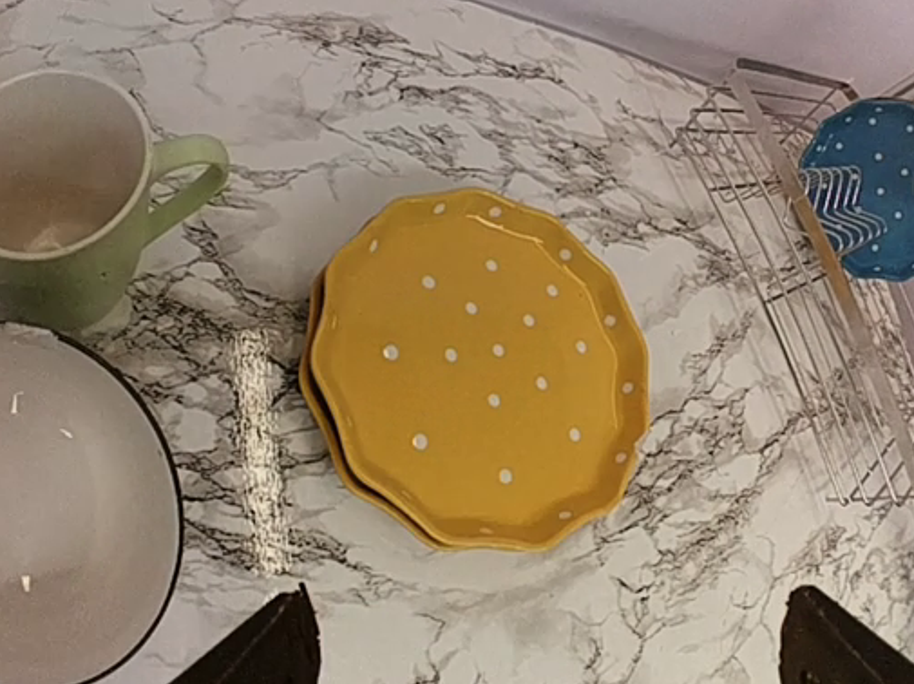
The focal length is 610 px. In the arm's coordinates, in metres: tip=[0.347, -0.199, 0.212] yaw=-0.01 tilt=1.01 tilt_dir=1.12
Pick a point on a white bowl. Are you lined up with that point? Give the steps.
White bowl: pixel (66, 494)
Where the gripper would land if lowered vertically: (301, 589)
Error right in the picture ≈ -0.114 m
Error up in the picture ≈ 0.026 m
Picture right, in the arm's axes = (cos(yaw), sin(yaw)) = (cos(-0.01), sin(-0.01)) = (1.000, -0.010)
Picture up, in the arm's axes = (-sin(yaw), cos(yaw)) = (0.010, 1.000)
Move = error right × picture right + error up × picture up = -0.114 × (1.000, -0.010) + 0.026 × (0.010, 1.000) = (-0.114, 0.027) m
Target = tip + move = (0.347, -0.199) + (-0.114, 0.027) = (0.233, -0.172) m
Length of the move = √((-0.114)² + 0.027²) = 0.117 m
Lined up (within 0.02 m)? 0.117 ≥ 0.02, so no
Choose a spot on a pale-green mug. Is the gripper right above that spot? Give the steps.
Pale-green mug: pixel (57, 165)
Where the gripper would land if lowered vertically: (301, 589)
Error right in the picture ≈ -0.148 m
Error up in the picture ≈ 0.154 m
Picture right, in the arm's axes = (cos(yaw), sin(yaw)) = (cos(-0.01), sin(-0.01)) = (1.000, -0.010)
Picture up, in the arm's axes = (-sin(yaw), cos(yaw)) = (0.010, 1.000)
Move = error right × picture right + error up × picture up = -0.148 × (1.000, -0.010) + 0.154 × (0.010, 1.000) = (-0.146, 0.155) m
Target = tip + move = (0.347, -0.199) + (-0.146, 0.155) = (0.201, -0.044) m
Length of the move = √((-0.146)² + 0.155²) = 0.213 m
Lined up (within 0.02 m)? 0.213 ≥ 0.02, so no
